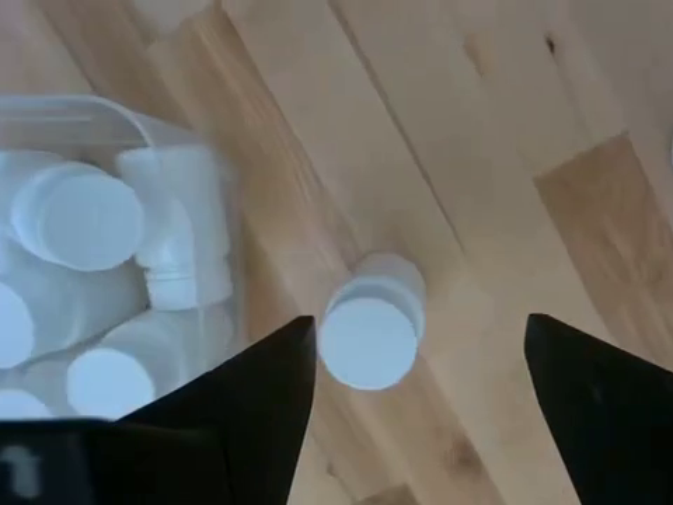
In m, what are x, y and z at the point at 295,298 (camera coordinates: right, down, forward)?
(-0.021, 0.024, 0.239)

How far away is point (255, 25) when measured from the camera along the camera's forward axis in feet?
0.71

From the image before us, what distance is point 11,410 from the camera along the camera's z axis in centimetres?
19.2

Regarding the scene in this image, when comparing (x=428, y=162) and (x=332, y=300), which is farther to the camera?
(x=428, y=162)

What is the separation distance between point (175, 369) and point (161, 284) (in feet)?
0.13

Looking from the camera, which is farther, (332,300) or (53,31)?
(53,31)

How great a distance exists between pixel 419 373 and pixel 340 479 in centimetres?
7.9

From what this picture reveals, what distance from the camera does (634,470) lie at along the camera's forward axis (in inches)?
2.47

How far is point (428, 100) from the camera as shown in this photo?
20.7 centimetres

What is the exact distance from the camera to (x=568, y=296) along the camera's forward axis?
21.0 cm

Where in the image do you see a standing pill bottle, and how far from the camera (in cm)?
(370,334), 16.1 cm

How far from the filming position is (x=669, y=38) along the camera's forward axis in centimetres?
18.1

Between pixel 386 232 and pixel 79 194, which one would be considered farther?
pixel 386 232

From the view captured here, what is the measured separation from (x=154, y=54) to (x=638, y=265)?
0.25 metres

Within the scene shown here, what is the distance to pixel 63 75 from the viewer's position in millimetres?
242

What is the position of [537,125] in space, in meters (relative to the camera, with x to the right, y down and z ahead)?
(0.092, -0.058, 0.199)

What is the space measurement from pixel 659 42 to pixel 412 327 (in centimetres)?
16.4

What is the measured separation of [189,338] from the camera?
20.4 cm
